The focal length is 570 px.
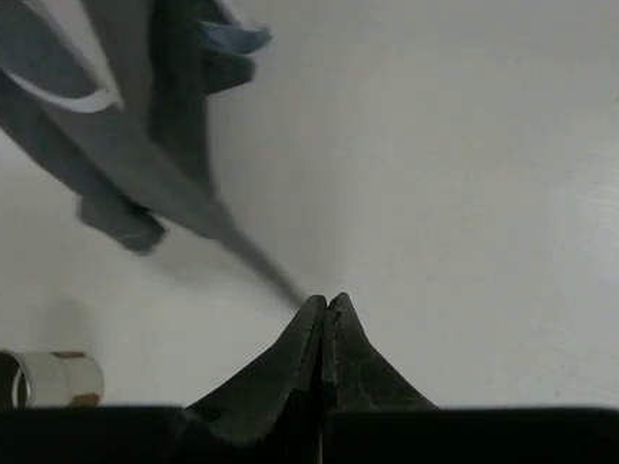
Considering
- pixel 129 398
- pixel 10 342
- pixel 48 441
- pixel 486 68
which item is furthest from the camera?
pixel 10 342

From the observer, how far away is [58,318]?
57.8 cm

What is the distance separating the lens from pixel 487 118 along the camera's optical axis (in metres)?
0.404

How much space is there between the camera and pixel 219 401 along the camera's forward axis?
0.267 ft

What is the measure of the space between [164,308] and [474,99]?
32.0 cm

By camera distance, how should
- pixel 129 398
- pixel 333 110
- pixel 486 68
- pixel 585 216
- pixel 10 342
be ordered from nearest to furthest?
pixel 585 216, pixel 486 68, pixel 333 110, pixel 129 398, pixel 10 342

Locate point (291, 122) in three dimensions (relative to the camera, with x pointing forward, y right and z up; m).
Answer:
(0.482, -0.015, 0.093)

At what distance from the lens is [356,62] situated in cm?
46.3

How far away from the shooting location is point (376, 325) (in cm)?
42.2

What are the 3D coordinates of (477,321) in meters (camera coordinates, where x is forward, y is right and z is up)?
(0.387, 0.117, -0.062)

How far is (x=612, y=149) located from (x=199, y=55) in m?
0.354

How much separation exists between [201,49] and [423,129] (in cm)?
22.3

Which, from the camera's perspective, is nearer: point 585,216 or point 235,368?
point 585,216

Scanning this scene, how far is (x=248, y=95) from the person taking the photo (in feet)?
1.671

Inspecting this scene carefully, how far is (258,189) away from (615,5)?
0.304m

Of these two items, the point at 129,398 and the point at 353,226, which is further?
the point at 129,398

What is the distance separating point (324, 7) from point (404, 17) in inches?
3.05

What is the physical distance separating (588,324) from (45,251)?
0.517m

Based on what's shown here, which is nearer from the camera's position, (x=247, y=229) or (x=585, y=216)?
(x=585, y=216)

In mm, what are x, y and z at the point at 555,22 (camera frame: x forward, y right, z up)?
(393, 177, 151)

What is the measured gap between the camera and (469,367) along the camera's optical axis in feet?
1.265

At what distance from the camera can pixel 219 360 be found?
1.579ft

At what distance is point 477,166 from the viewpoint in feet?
1.322
